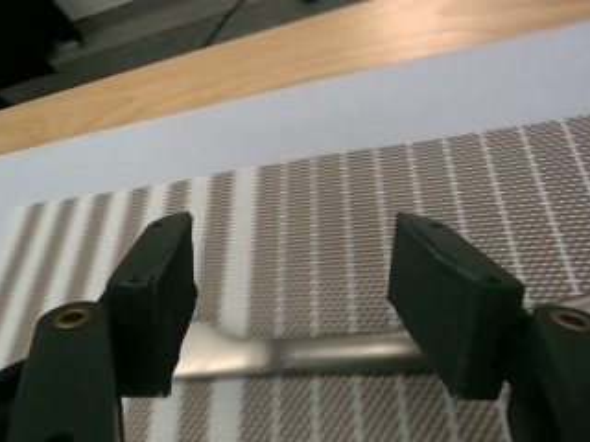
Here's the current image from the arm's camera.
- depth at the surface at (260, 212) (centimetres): 16.7
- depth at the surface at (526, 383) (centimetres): 6.8
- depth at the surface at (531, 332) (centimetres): 6.8
